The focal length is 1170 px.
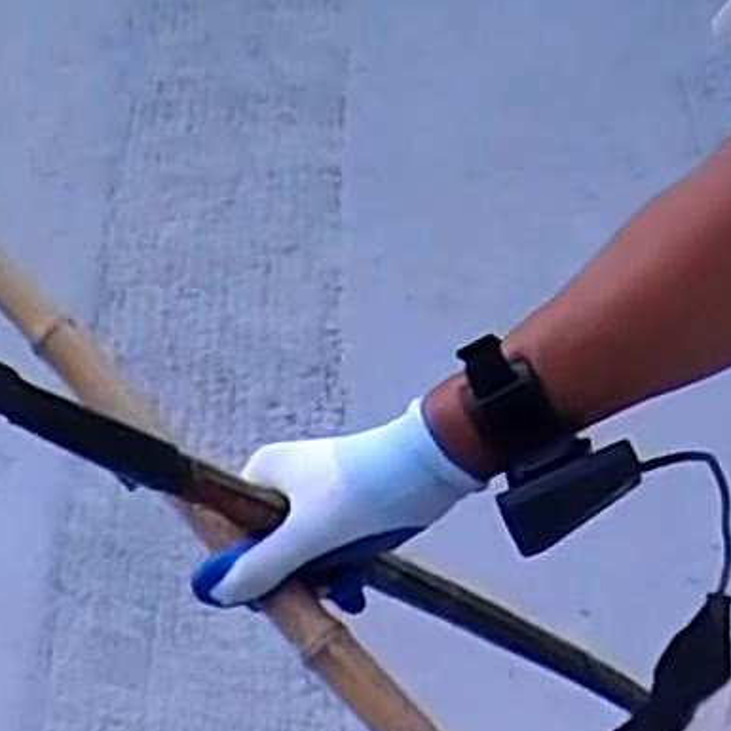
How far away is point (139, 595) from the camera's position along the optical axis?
1.387 m

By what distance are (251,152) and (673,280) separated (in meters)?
1.364

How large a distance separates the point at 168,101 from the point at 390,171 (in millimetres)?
372

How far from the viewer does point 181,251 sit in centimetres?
170.5

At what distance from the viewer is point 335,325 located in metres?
1.641

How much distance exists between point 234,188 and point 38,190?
0.297 metres

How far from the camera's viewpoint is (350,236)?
174.3 cm

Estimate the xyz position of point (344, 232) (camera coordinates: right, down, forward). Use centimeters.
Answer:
(-3.2, -19.9, 174.7)

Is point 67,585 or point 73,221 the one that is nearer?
point 67,585

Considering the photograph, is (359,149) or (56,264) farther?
(359,149)

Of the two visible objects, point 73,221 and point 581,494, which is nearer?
point 581,494

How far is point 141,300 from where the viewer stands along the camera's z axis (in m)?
1.643

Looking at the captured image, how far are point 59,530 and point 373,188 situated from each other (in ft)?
2.432

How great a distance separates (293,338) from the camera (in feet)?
5.322

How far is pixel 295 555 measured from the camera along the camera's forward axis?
552 millimetres

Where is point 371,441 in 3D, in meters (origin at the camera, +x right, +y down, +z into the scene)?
(0.002, 0.038, 0.586)

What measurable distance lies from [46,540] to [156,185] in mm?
632

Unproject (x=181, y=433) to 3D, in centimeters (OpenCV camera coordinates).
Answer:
(-24.1, 8.9, 151.9)

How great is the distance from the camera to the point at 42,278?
1.612 m

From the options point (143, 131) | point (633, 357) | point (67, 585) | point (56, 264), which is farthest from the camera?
point (143, 131)

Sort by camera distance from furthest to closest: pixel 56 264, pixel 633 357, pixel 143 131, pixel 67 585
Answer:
pixel 143 131, pixel 56 264, pixel 67 585, pixel 633 357

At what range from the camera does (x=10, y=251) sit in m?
1.628

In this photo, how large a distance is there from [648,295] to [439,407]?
0.112 m
